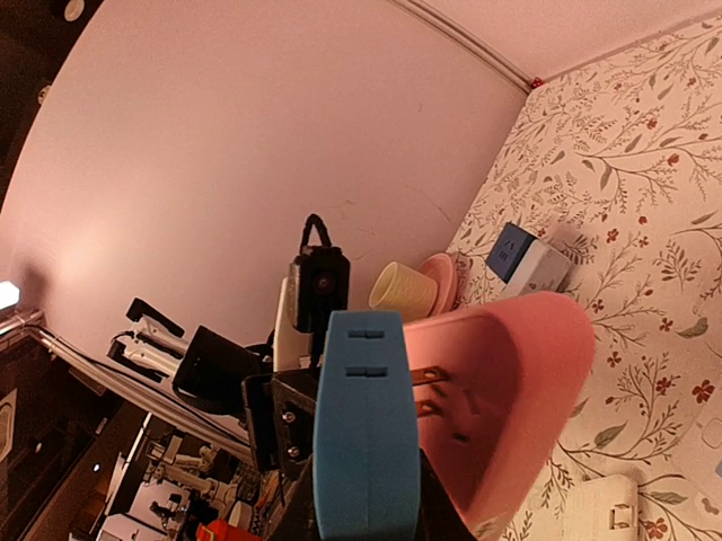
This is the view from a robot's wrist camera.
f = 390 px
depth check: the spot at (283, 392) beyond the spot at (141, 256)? No
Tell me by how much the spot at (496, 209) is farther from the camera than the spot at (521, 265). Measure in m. My estimate is 0.234 meters.
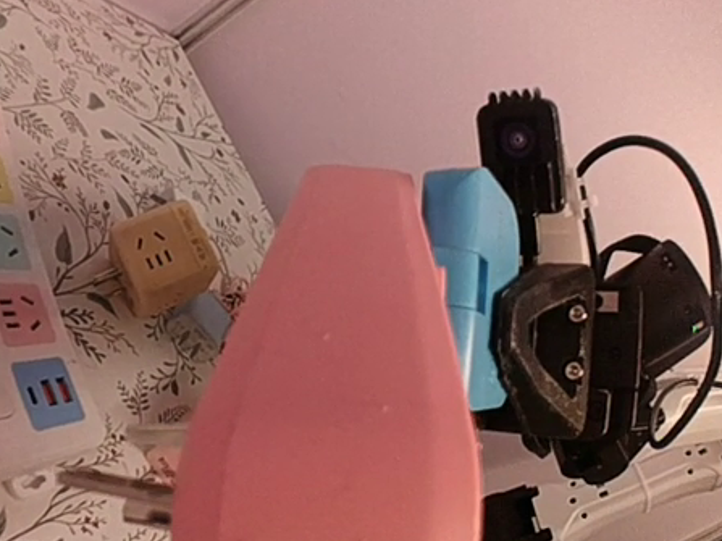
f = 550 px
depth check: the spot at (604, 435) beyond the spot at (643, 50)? No
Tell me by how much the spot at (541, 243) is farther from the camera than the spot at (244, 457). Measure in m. My estimate is 0.164 meters.
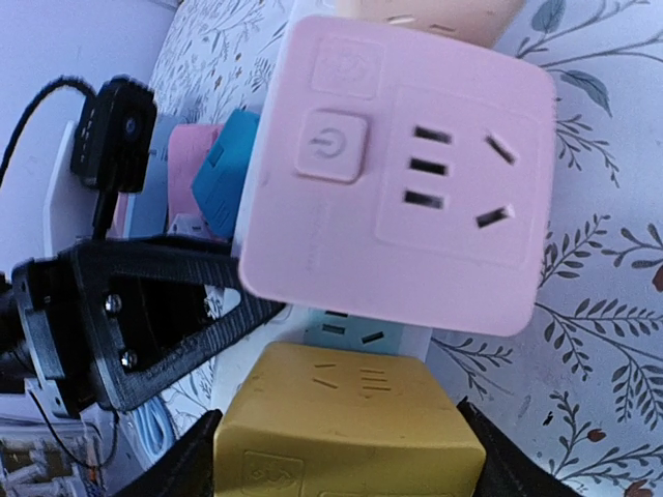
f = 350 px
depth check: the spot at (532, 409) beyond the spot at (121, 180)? No
